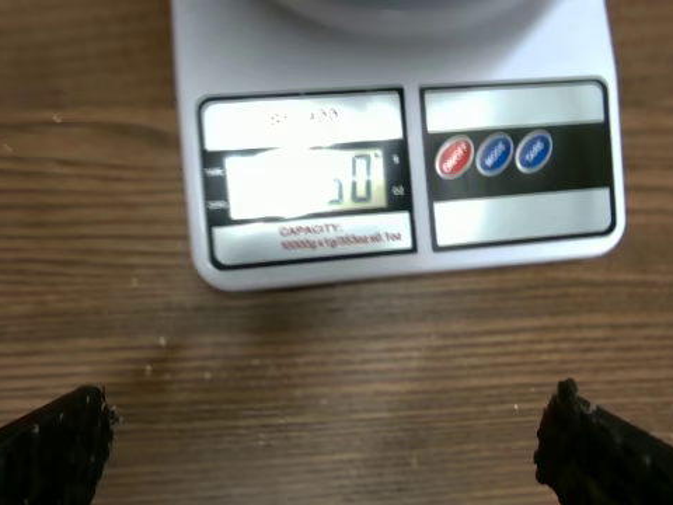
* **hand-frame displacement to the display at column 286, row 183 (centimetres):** left: 1.5, up: 2.7, forward: 7.3
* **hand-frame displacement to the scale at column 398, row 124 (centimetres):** right: 2.2, up: 4.4, forward: 8.5
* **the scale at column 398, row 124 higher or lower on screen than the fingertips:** higher
